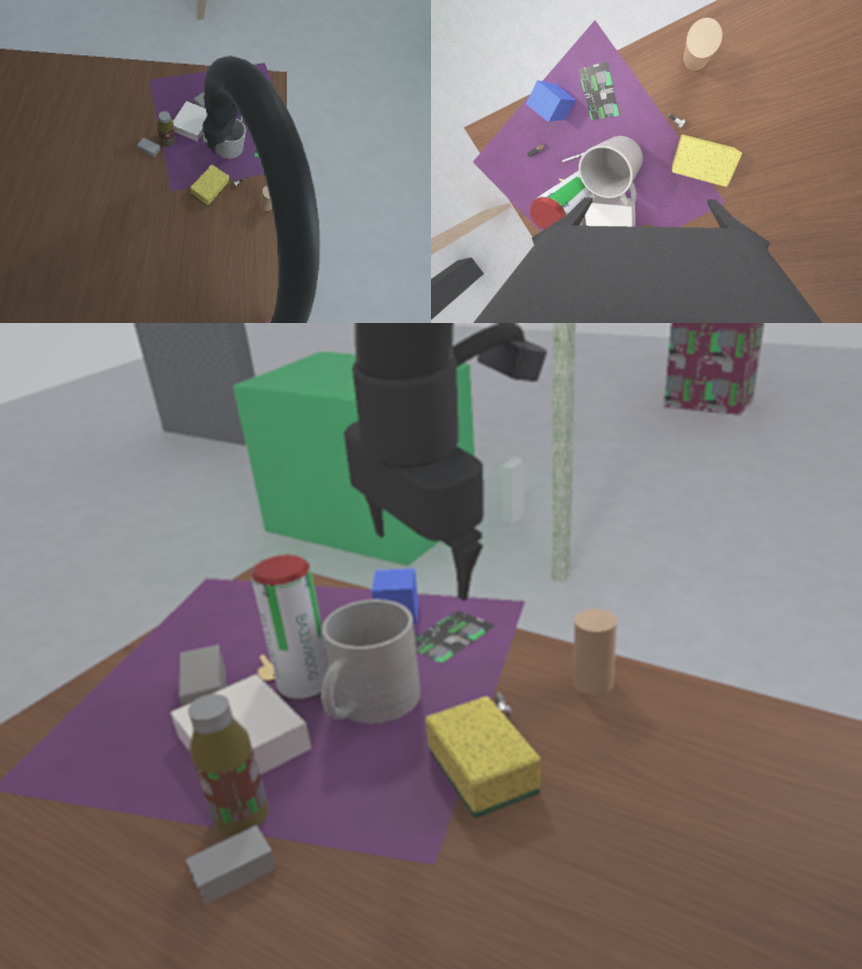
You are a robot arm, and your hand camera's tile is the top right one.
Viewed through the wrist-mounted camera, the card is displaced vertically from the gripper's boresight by 9.5 centimeters up.
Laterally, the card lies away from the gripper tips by 8.9 centimeters to the left.
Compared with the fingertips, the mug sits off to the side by 7.4 centimeters to the left.
